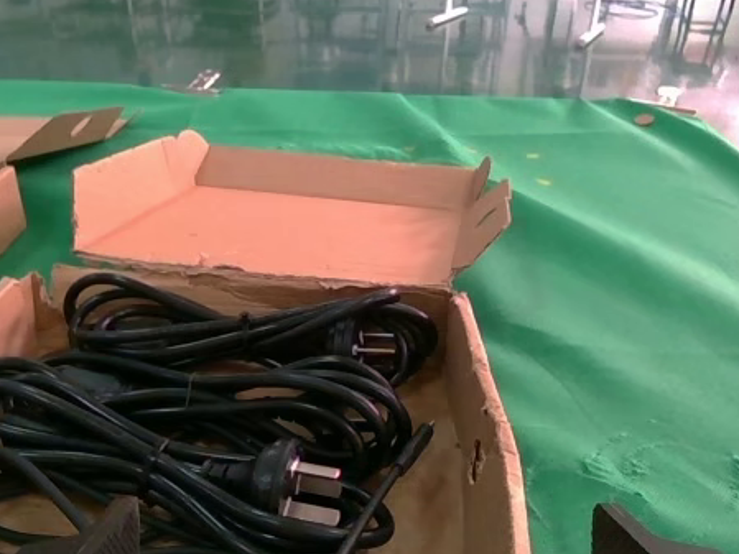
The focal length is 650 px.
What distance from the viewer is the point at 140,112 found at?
65.5 centimetres

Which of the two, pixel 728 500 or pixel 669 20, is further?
pixel 669 20

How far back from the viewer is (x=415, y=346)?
0.327 meters

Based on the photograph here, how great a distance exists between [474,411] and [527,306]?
0.443 feet

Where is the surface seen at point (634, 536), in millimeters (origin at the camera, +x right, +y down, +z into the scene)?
(51, 50, 127)

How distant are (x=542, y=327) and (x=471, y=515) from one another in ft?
0.497

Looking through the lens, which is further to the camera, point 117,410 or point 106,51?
point 106,51

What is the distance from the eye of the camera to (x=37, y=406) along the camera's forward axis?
0.268 m

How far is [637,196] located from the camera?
1.698 ft

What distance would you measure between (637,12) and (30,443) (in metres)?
4.064

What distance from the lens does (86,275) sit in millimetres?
352

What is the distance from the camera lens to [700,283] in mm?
419

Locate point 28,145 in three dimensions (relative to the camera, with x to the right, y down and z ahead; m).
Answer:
(-0.249, -0.096, 0.456)

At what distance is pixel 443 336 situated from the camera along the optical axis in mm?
336

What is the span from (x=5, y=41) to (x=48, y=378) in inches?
150.46

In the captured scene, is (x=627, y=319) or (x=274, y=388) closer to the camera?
(x=274, y=388)

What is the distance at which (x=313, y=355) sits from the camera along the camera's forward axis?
1.041 feet

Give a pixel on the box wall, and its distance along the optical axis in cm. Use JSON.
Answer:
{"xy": [492, 466], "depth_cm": 24.0}
